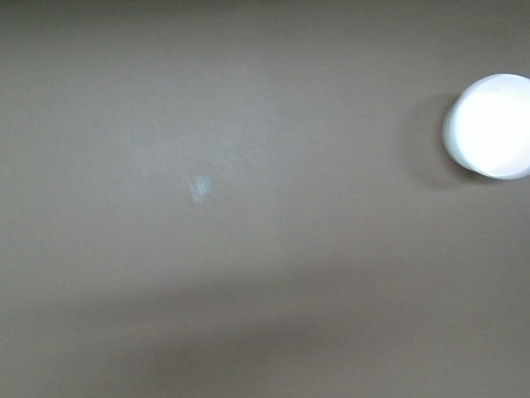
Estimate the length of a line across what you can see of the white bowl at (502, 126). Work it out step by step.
Physical span ≈ 12.7 cm
Edge pixels: (484, 175), (522, 76)
Apparent span = √((522 - 484)² + (175 - 76)²) = 106 px
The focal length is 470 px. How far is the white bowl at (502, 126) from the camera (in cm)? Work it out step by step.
Distance from the camera = focal length × physical span / apparent span = 470 × 12.7 / 106 = 56.3 cm
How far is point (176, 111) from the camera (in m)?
0.567
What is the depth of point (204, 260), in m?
0.586
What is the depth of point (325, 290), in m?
0.598
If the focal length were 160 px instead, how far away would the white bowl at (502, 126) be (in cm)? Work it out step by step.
Distance from the camera = focal length × physical span / apparent span = 160 × 12.7 / 106 = 19.2 cm
